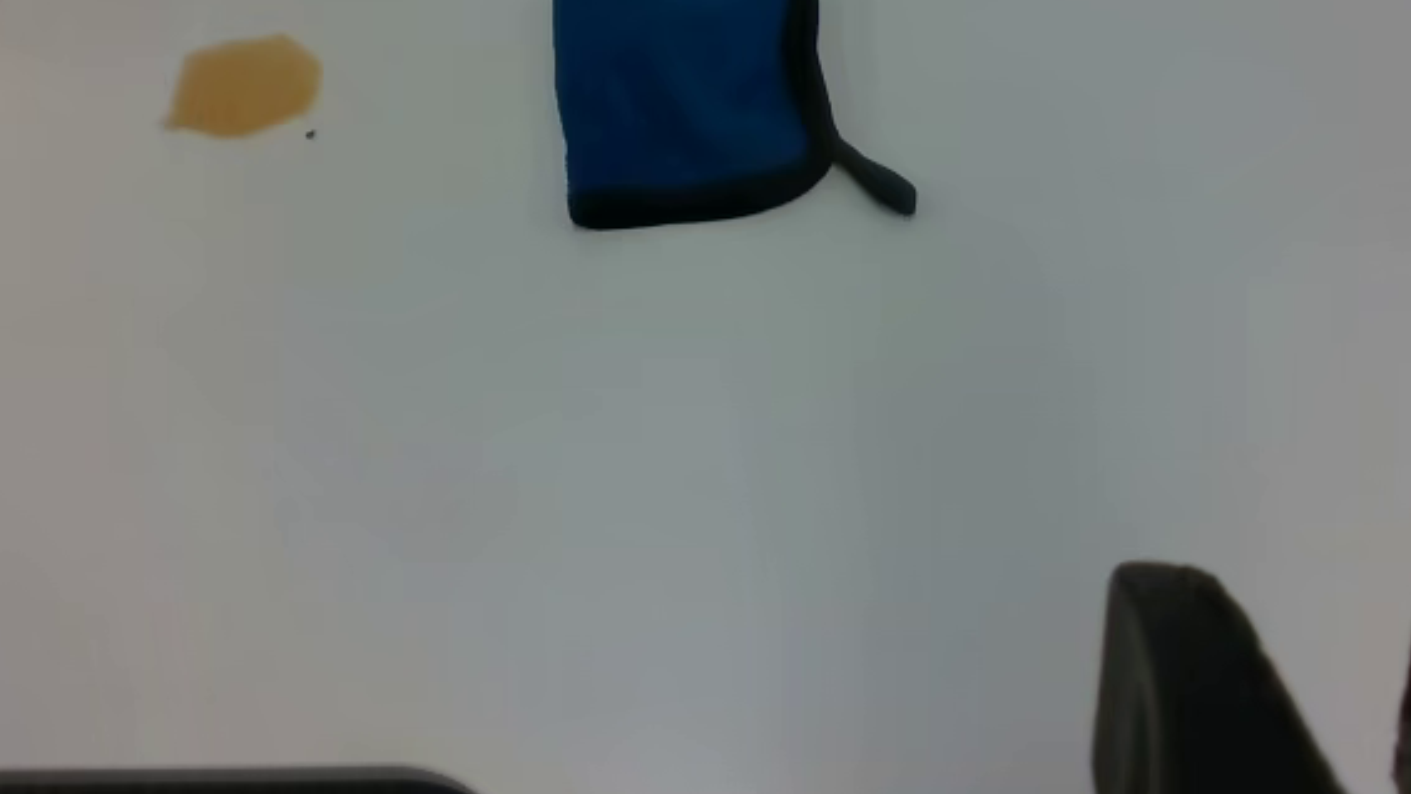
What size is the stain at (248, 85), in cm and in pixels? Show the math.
Actual size: about 5.6 cm
Endpoints: (177, 85), (317, 85)
Apparent size = 317 - 177 = 140 px
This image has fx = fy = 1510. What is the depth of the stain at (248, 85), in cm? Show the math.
Distance from the camera = focal length * actual size / apparent size = 1510 * 5.6 / 140 = 60.4 cm
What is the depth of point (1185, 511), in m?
0.49
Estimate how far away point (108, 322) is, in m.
0.56
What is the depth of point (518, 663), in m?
0.48
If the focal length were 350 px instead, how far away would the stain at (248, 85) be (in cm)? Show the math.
Distance from the camera = focal length * actual size / apparent size = 350 * 5.6 / 140 = 14.0 cm
